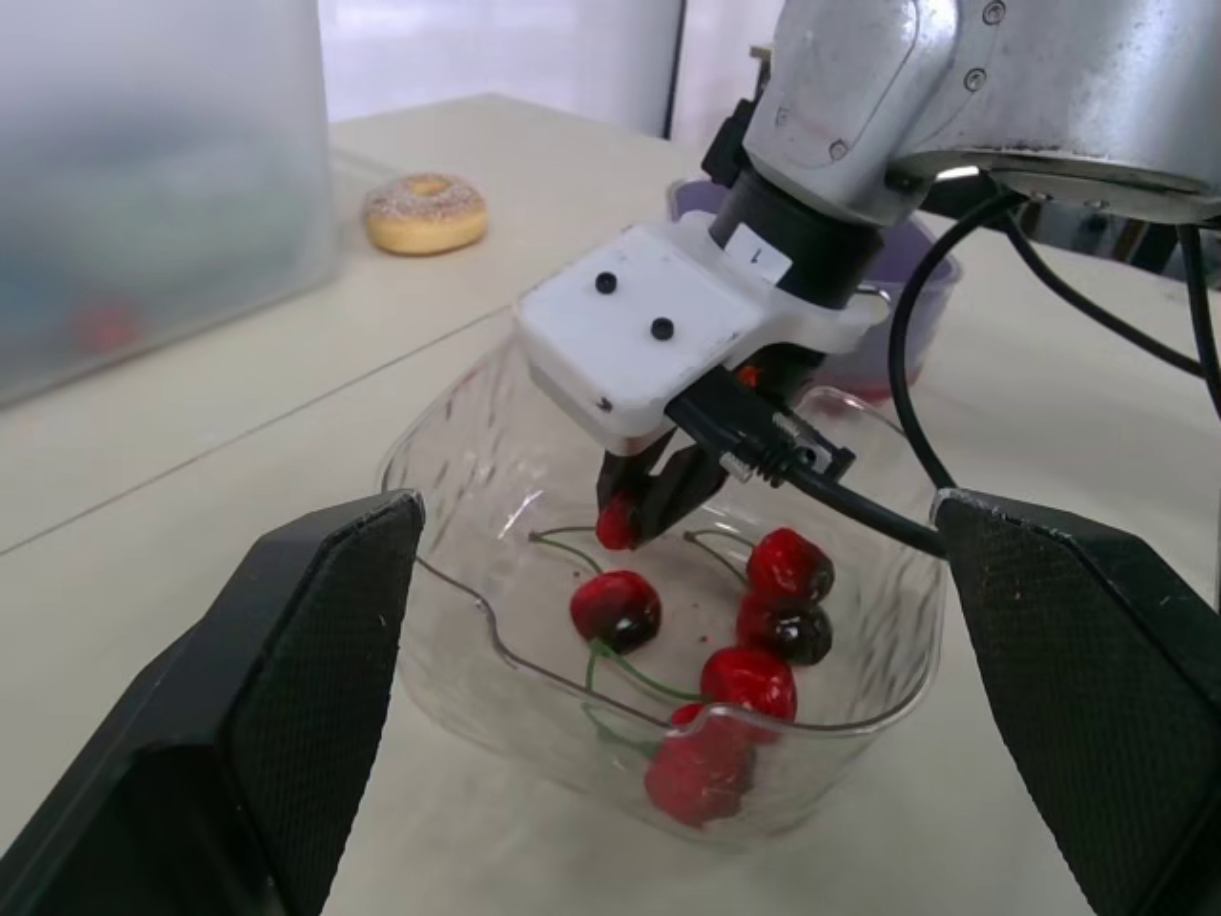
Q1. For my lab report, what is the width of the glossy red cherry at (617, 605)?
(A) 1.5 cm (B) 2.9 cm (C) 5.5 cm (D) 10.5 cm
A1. (B) 2.9 cm

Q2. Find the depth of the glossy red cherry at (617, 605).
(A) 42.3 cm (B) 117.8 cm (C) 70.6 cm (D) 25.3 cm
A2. (D) 25.3 cm

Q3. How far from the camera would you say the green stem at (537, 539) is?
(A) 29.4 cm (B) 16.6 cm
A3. (A) 29.4 cm

